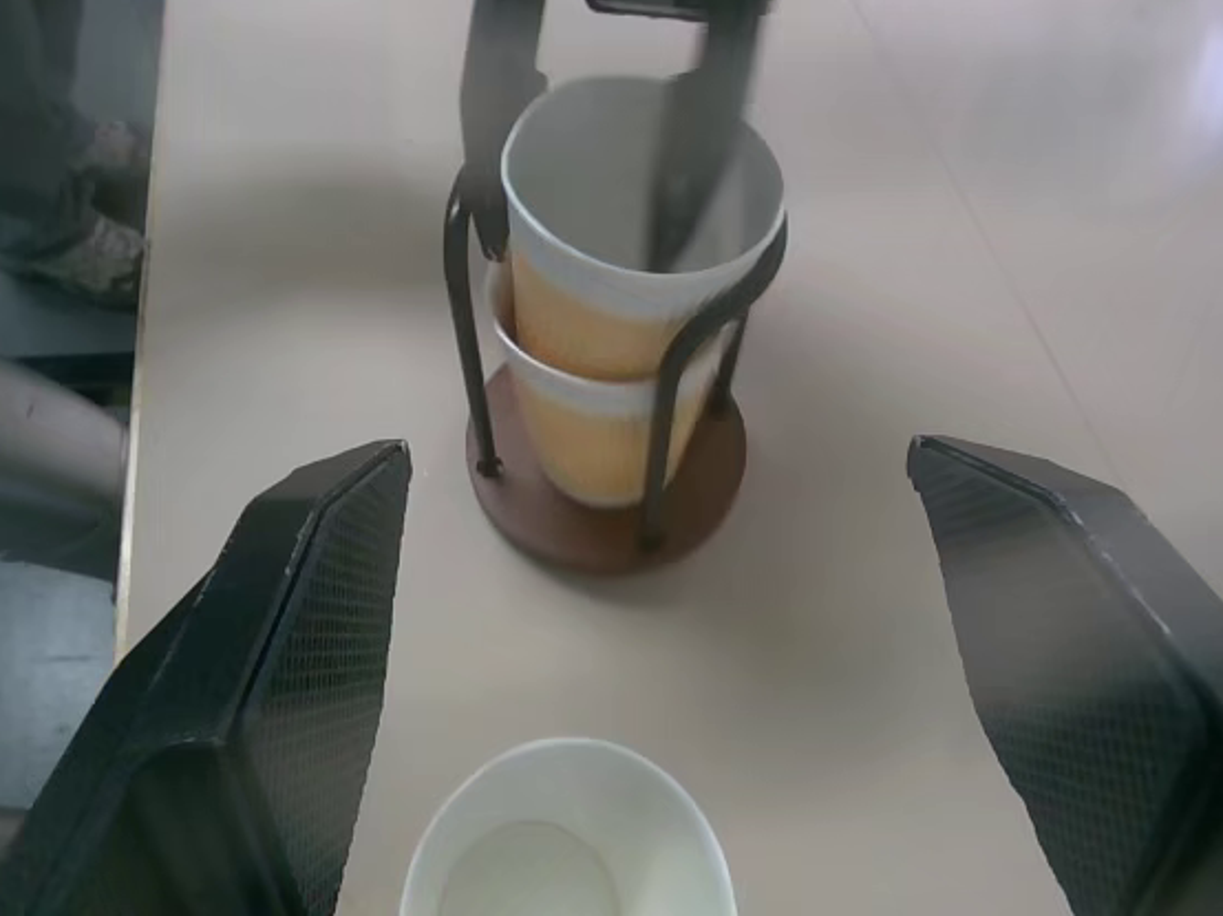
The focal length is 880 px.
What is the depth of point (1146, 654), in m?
0.063
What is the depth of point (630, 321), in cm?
21.3
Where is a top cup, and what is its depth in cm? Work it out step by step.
Location: (601, 318)
Endpoints: (632, 78), (659, 360)
Apparent size = √((659 - 632)² + (360 - 78)²) = 283 px
Physical size ≈ 7.5 cm
Distance = focal length · physical size / apparent size = 880 · 7.5 / 283 = 23.3 cm
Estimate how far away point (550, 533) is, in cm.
31.1
